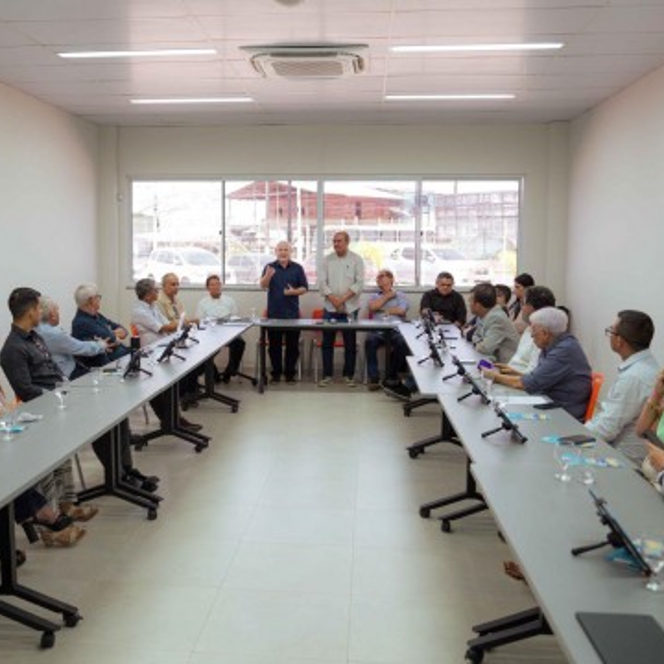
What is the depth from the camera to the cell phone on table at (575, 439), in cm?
358.8
